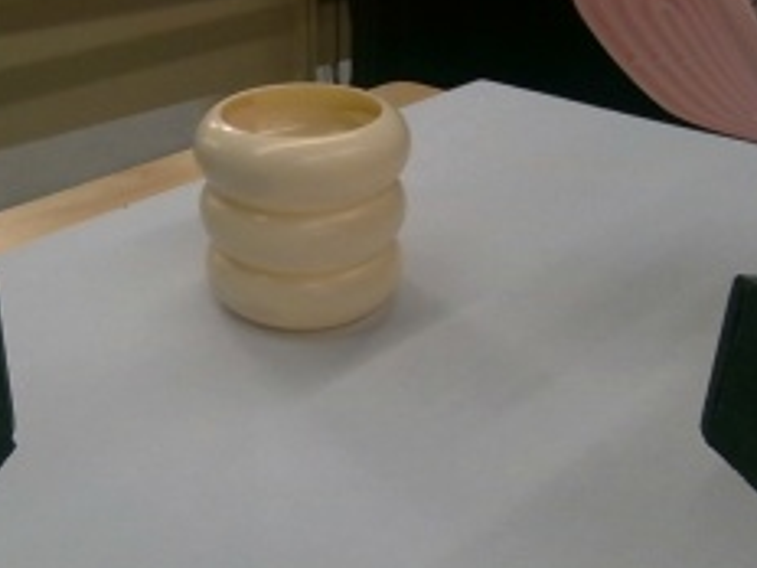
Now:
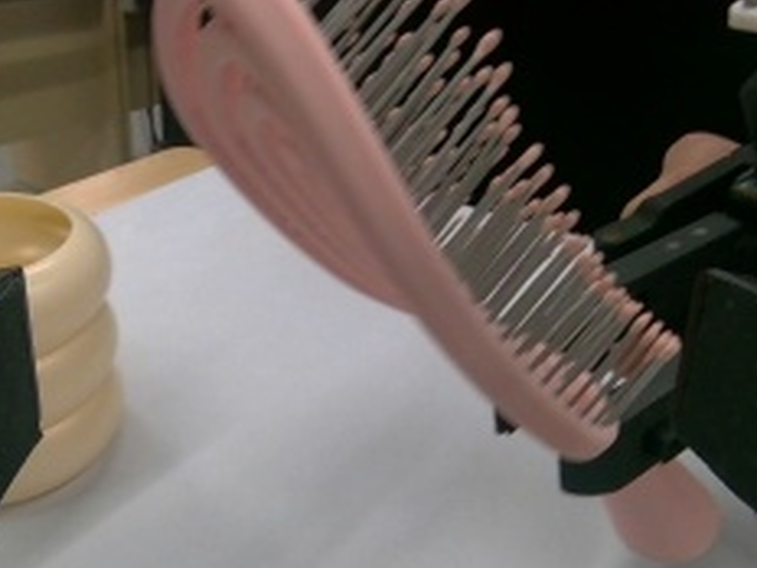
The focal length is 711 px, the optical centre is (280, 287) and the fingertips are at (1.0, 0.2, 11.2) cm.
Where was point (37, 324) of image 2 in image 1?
[339, 182]
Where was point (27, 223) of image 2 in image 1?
[333, 111]
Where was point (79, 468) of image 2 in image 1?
[365, 312]
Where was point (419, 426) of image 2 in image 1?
[675, 270]
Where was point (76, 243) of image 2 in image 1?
[385, 122]
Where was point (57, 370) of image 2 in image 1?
[355, 224]
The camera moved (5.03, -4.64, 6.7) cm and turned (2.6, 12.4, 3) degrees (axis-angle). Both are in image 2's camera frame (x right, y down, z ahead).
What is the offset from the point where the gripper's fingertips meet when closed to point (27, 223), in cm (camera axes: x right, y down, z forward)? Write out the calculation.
Match in image 1: (333, 111)
Lens distortion: small
With the camera's turn undone = (333, 111) rotated by (-2.6, -12.4, -3) degrees = (170, 145)
Disparity in x = 170 - 27 = 143 px
Pixels from centre = 170 - 280 = -110 px
Depth = (focal length × move right - pixels from centre × move ahead) / disparity = (711 × 5.03 - (-110) × 6.7) / 143 = (3576.33 - (-737)) / 143 = 4313.33 / 143 = 30.2 cm
Right of the camera = (x - centre x) × depth / focal length = (27 - 280) × 30.2 / 711 = -10.7 cm
Down from the camera = (y - centre y) × depth / focal length = (223 - 287) × 30.2 / 711 = -2.7 cm
From the fingertips = (right, down, depth) - fingertips = (-10.7, -2.7, 30.2) - (1.0, 0.2, 11.2) = (-11.7, -2.9, 19.0) cm
Between the fingers? no
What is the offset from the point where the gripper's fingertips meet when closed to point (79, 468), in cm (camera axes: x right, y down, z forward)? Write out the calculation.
Match in image 1: (365, 312)
Lens distortion: small
With the camera's turn undone = (365, 312) rotated by (-2.6, -12.4, -3) degrees = (213, 344)
Disparity in x = 213 - 79 = 134 px
Pixels from centre = 213 - 280 = -67 px
Depth = (focal length × move right - pixels from centre × move ahead) / disparity = (711 × 5.03 - (-67) × 6.7) / 134 = (3576.33 - (-448.9)) / 134 = 4025.23 / 134 = 30.0 cm
Right of the camera = (x - centre x) × depth / focal length = (79 - 280) × 30.0 / 711 = -8.5 cm
Down from the camera = (y - centre y) × depth / focal length = (468 - 287) × 30.0 / 711 = 7.6 cm
From the fingertips = (right, down, depth) - fingertips = (-8.5, 7.6, 30.0) - (1.0, 0.2, 11.2) = (-9.5, 7.4, 18.8) cm
Between the fingers? no
